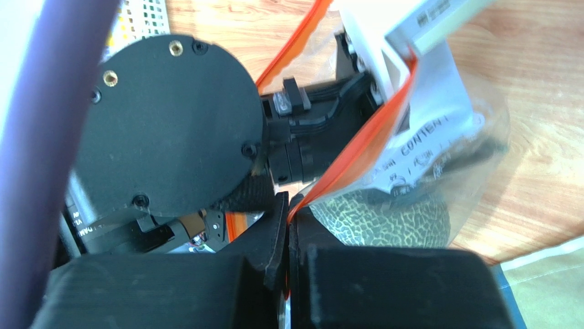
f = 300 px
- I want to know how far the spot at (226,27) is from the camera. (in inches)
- 15.5 in
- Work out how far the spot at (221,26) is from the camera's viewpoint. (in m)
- 0.399 m
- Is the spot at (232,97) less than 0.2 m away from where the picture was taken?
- Yes
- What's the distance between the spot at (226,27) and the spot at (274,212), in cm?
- 35.3 cm
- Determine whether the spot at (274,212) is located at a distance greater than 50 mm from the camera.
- Yes
